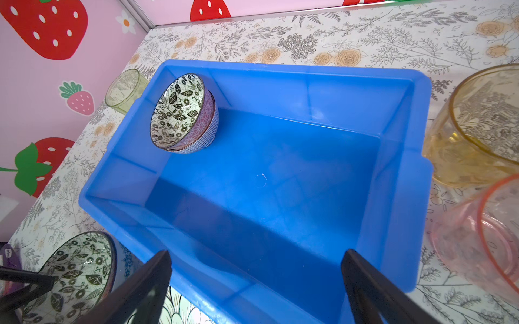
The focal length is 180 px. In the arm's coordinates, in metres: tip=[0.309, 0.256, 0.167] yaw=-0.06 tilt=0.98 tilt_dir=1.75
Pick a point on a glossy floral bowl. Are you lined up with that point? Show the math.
Glossy floral bowl: at (184, 118)
Going straight down, the gripper lands at: (295, 259)
Gap right in the image ≈ -0.172 m
Gap up in the image ≈ 0.212 m
Image right, in the arm's axes = (cos(yaw), sin(yaw)) = (cos(-0.06), sin(-0.06)) = (0.998, -0.060)
Image up, in the arm's axes = (-sin(yaw), cos(yaw)) = (0.060, 0.998)
Move = gap right × image right + gap up × image up = -0.172 × (0.998, -0.060) + 0.212 × (0.060, 0.998) = (-0.159, 0.222) m
New position = tip + move = (0.309, 0.256) + (-0.159, 0.222) = (0.150, 0.478) m
Distance to move = √((-0.159)² + 0.222²) = 0.273 m
Lined up (within 0.02 m)? 0.273 ≥ 0.02, so no
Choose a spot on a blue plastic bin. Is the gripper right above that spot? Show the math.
Blue plastic bin: at (307, 182)
Going straight down, the gripper lands at: (295, 259)
Gap right in the image ≈ 0.026 m
Gap up in the image ≈ 0.087 m
Image right, in the arm's axes = (cos(yaw), sin(yaw)) = (cos(-0.06), sin(-0.06)) = (0.998, -0.060)
Image up, in the arm's axes = (-sin(yaw), cos(yaw)) = (0.060, 0.998)
Move = gap right × image right + gap up × image up = 0.026 × (0.998, -0.060) + 0.087 × (0.060, 0.998) = (0.031, 0.085) m
New position = tip + move = (0.309, 0.256) + (0.031, 0.085) = (0.340, 0.341) m
Distance to move = √(0.031² + 0.085²) = 0.090 m
Lined up (within 0.02 m)? 0.090 ≥ 0.02, so no
